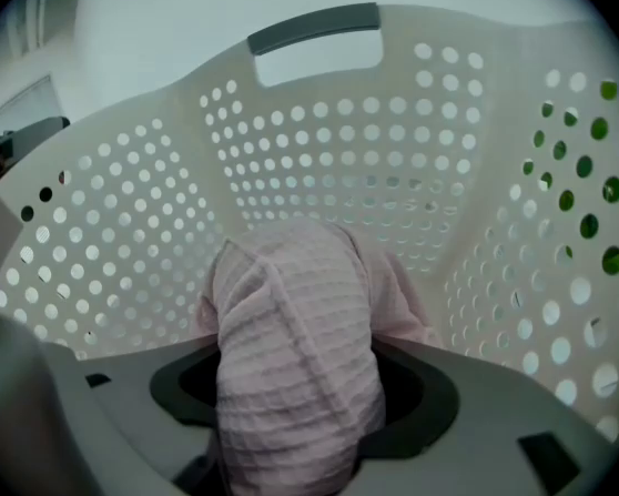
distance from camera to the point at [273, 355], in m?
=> 0.050
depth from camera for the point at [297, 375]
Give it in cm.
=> 4.6
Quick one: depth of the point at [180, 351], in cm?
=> 5.0
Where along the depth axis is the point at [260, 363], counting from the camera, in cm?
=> 4.9
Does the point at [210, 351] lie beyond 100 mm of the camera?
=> no
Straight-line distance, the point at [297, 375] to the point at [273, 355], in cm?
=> 1.0
